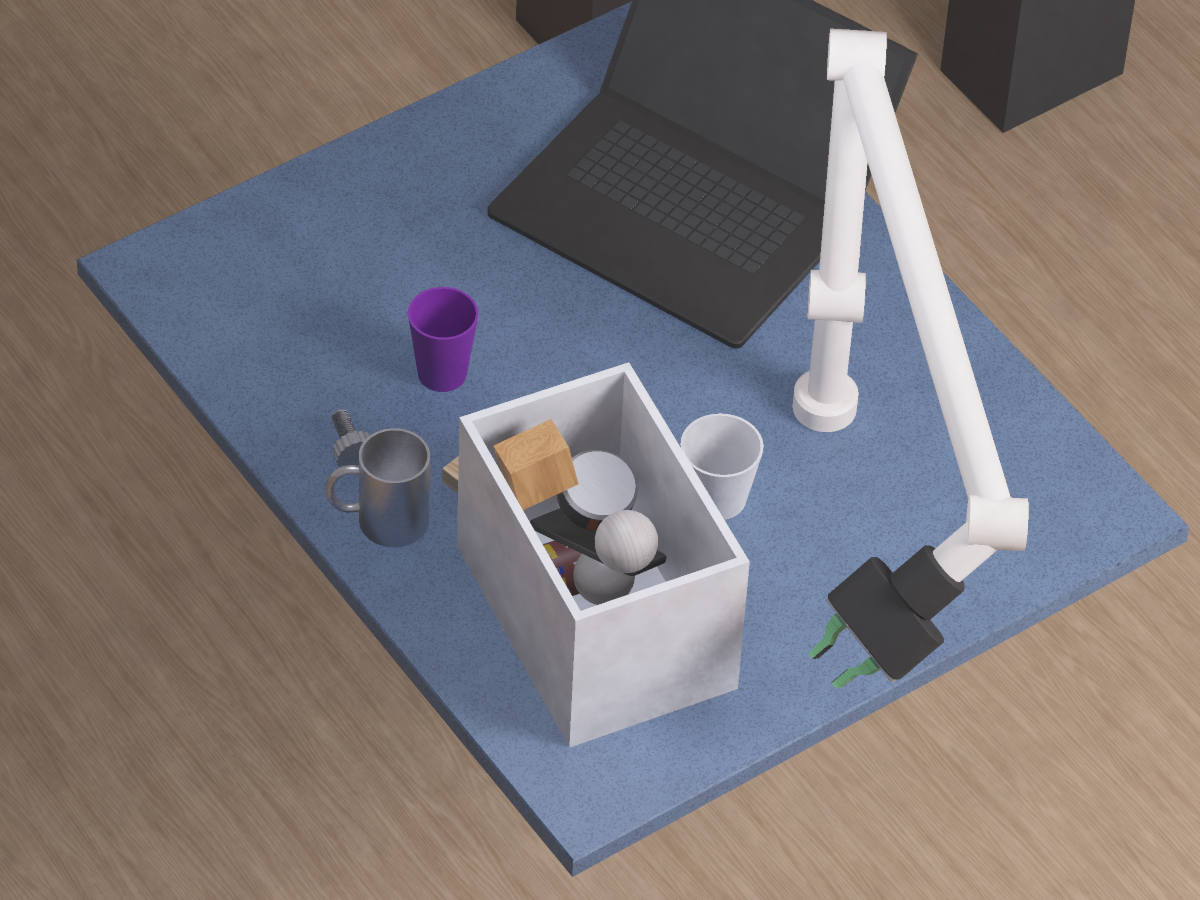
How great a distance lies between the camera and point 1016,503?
5.067 m

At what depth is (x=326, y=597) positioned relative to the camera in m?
6.320

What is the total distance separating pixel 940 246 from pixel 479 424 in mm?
1617

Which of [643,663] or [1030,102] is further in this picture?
[1030,102]

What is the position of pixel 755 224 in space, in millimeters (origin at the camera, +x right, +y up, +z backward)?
(181, 263, -5737)

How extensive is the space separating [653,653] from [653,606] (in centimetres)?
8.2

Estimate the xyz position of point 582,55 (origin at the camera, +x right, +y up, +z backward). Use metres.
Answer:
(-0.021, 0.475, -5.923)

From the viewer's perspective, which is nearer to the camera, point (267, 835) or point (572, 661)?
point (572, 661)

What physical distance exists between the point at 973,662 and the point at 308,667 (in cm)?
84.9

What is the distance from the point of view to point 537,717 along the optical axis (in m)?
5.281

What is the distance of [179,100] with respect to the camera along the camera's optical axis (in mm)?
6878

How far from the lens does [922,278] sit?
516.2cm

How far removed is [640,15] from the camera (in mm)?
5821

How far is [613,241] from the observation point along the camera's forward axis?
18.745 feet

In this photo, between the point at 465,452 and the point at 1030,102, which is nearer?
the point at 465,452

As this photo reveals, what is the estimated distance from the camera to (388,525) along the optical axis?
539.6 cm

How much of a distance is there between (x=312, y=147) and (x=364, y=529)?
1496 mm
